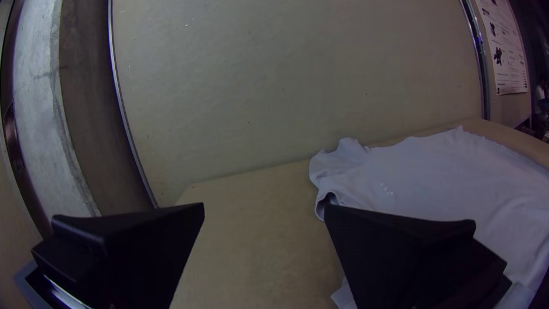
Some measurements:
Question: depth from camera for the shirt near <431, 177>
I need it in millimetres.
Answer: 313 millimetres

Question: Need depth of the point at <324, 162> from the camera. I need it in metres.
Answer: 0.508 metres

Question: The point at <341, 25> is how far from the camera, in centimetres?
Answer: 48.9 centimetres

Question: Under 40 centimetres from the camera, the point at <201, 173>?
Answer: no

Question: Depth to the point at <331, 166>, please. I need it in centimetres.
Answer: 47.6 centimetres

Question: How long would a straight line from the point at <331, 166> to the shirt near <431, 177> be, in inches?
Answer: 9.4 inches

